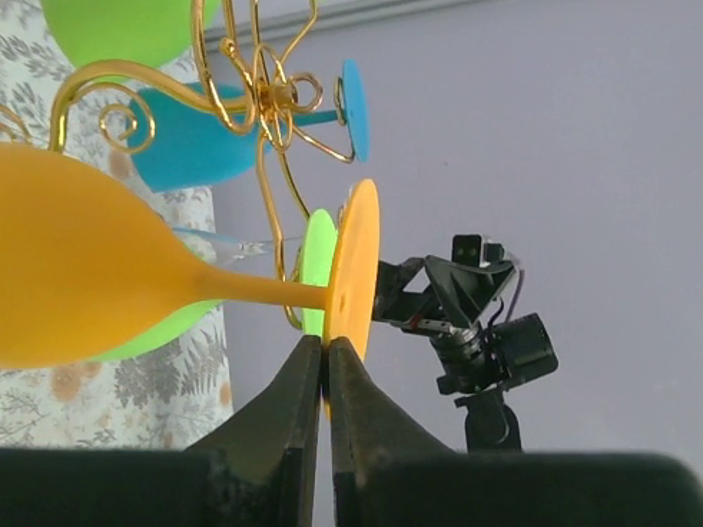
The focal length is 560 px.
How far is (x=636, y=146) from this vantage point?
82.1cm

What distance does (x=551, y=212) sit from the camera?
2.791ft

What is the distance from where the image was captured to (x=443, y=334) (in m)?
0.577

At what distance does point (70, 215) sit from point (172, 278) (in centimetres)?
3.3

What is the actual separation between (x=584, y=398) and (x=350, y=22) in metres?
0.694

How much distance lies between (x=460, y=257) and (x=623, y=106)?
388 mm

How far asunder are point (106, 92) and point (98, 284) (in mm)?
599

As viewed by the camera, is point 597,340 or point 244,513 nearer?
point 244,513

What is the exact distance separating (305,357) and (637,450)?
87.7cm

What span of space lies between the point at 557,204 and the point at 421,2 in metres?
0.375

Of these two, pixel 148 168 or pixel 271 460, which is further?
pixel 148 168

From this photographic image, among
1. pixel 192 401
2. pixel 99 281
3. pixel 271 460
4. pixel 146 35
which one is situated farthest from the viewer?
pixel 192 401

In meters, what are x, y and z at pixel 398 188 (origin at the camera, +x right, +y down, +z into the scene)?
(0.076, -0.121, 0.903)

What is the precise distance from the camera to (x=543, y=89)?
33.42 inches

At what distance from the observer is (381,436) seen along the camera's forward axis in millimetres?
80

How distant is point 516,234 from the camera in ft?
2.833

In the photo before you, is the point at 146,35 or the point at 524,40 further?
the point at 524,40

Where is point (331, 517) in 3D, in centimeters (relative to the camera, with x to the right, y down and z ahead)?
(-0.2, 2.2, 4.7)

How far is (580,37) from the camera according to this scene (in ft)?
2.739

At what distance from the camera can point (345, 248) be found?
0.509ft

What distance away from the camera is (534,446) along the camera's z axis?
870mm

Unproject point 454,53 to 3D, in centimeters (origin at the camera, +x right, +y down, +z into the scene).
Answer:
(16.1, -32.7, 87.5)

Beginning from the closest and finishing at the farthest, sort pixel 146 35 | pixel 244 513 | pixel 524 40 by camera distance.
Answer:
pixel 244 513, pixel 146 35, pixel 524 40
